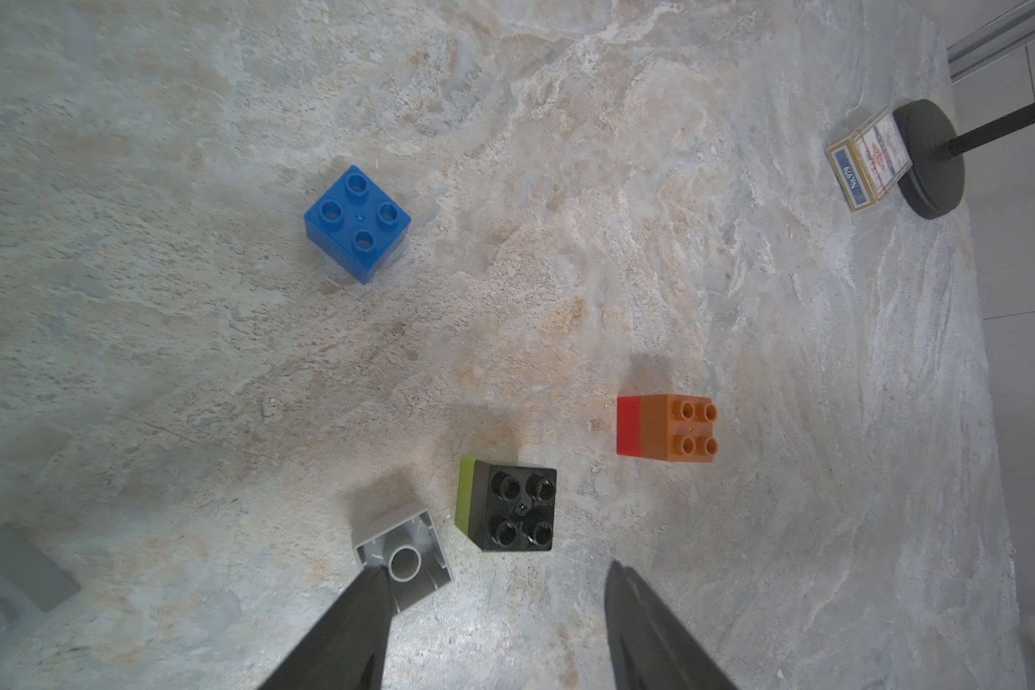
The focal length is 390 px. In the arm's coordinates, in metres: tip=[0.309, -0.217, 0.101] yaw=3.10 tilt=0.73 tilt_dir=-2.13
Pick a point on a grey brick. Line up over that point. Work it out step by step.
Grey brick: at (403, 552)
Spot straight below the gripper: (433, 522)
Offset right in the picture ≈ -0.011 m
Offset up in the picture ≈ -0.010 m
Picture right, in the arm's axes = (cos(yaw), sin(yaw)) = (cos(3.10), sin(3.10)) = (-0.999, 0.042)
Picture up, in the arm's axes = (-sin(yaw), cos(yaw)) = (-0.042, -0.999)
Move = offset right · picture right + offset up · picture up = -0.011 · (-0.999, 0.042) + (-0.010) · (-0.042, -0.999) = (0.011, 0.010) m
New position = tip + move = (0.309, -0.217) + (0.011, 0.010) = (0.320, -0.207) m
Distance to move = √(0.011² + 0.010²) = 0.015 m
Lined up already (within 0.02 m)? 0.015 < 0.02, so yes
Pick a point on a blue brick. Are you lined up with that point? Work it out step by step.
Blue brick: at (358, 224)
Spot straight below the gripper: (433, 522)
Offset right in the picture ≈ -0.034 m
Offset up in the picture ≈ 0.113 m
Picture right, in the arm's axes = (cos(yaw), sin(yaw)) = (cos(3.10), sin(3.10)) = (-0.999, 0.042)
Picture up, in the arm's axes = (-sin(yaw), cos(yaw)) = (-0.042, -0.999)
Move = offset right · picture right + offset up · picture up = -0.034 · (-0.999, 0.042) + 0.113 · (-0.042, -0.999) = (0.029, -0.114) m
New position = tip + move = (0.309, -0.217) + (0.029, -0.114) = (0.338, -0.331) m
Distance to move = √(0.029² + (-0.114)²) = 0.118 m
Lined up (within 0.02 m)? 0.118 ≥ 0.02, so no
